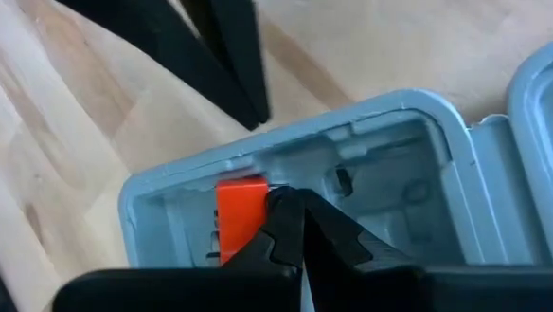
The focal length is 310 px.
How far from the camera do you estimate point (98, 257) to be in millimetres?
154

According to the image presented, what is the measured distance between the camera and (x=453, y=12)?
0.091 metres

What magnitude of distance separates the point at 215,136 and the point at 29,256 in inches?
5.73

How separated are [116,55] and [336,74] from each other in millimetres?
104

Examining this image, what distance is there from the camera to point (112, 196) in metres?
0.148

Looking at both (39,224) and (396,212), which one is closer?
(396,212)

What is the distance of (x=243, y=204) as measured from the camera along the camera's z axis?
10.3 centimetres

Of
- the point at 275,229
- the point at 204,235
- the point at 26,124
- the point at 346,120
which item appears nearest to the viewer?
the point at 275,229

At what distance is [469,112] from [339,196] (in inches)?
1.87

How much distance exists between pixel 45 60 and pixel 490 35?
20.0cm

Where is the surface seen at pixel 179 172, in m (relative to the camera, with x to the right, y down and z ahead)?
(-0.037, 0.006, 0.118)

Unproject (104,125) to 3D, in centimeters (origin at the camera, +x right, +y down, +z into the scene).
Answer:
(-8.3, -1.5, 14.7)

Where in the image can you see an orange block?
[240, 213]

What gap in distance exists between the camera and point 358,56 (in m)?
0.101

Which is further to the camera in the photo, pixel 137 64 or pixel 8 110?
pixel 8 110

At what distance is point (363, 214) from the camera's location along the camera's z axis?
103 mm

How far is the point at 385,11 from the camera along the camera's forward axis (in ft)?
0.319

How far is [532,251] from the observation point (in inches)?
3.28
